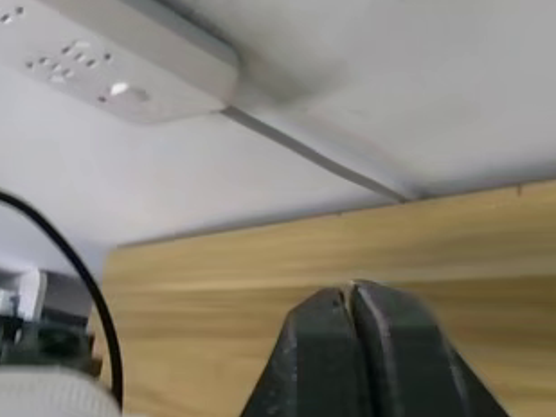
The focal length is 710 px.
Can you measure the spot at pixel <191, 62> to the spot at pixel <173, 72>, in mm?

11 mm

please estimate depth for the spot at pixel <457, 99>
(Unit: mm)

389 mm

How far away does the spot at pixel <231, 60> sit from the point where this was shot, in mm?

374 mm

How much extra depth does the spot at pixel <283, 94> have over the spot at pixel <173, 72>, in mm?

67 mm

